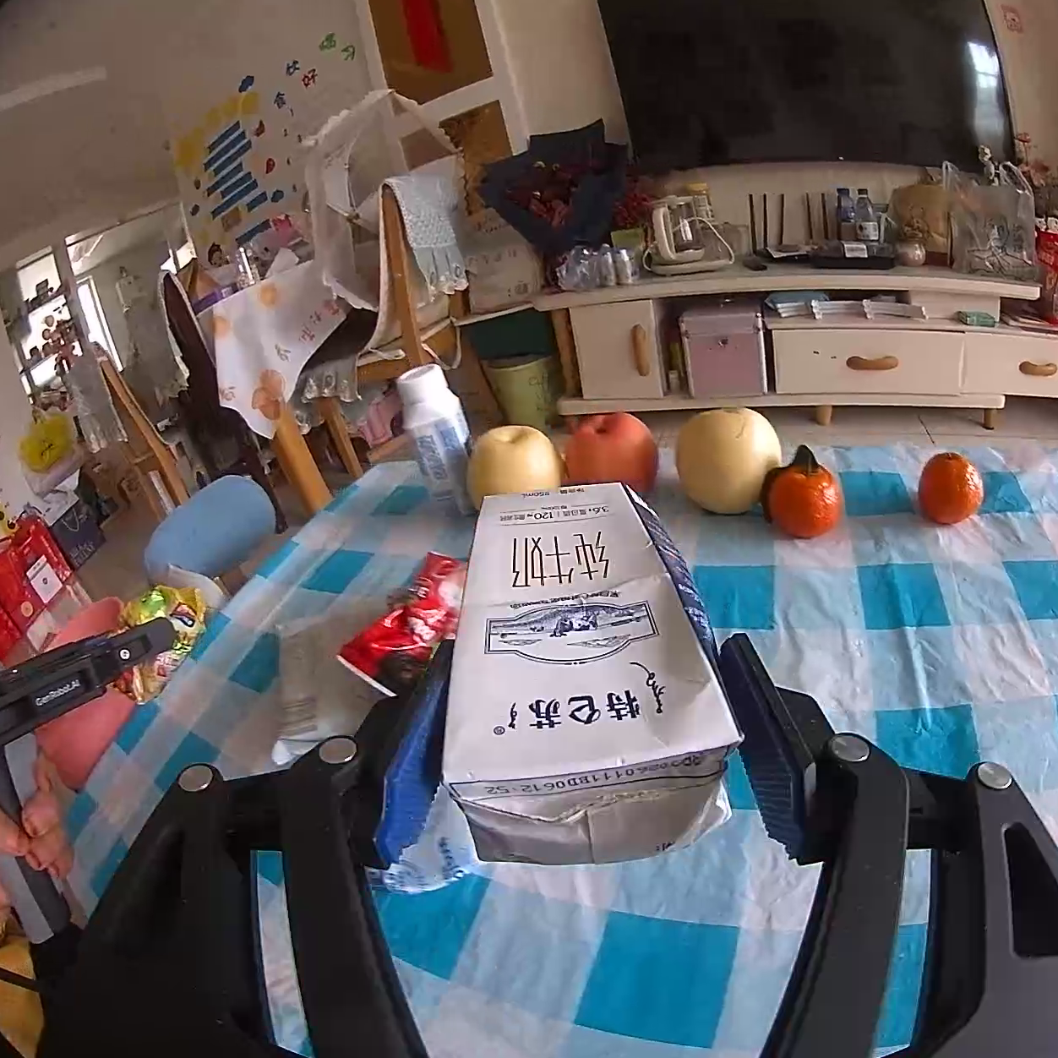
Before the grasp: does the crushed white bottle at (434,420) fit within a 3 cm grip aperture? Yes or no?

no

